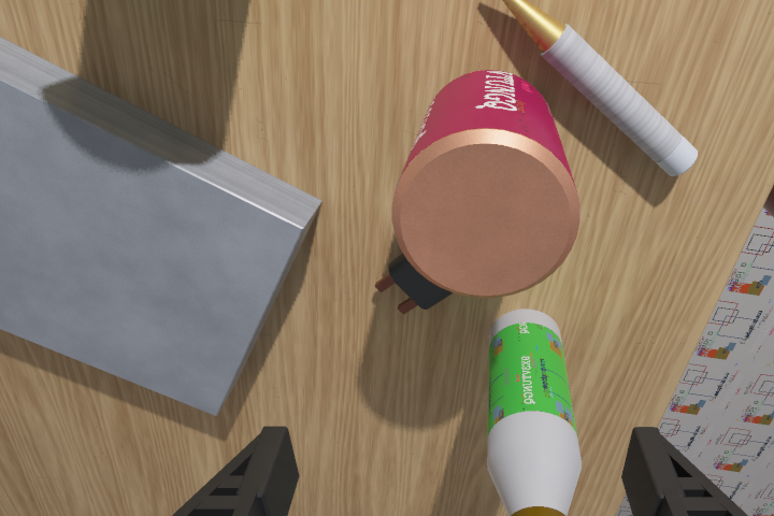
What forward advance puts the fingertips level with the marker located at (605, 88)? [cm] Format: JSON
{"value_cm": 19}
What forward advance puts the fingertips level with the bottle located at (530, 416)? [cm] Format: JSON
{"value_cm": 11}
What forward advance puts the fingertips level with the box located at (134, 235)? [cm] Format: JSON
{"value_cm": 18}
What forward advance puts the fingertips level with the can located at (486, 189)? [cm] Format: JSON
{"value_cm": 10}
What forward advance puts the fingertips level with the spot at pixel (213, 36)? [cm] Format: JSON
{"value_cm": 22}
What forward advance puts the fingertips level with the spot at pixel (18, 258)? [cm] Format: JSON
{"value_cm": 19}
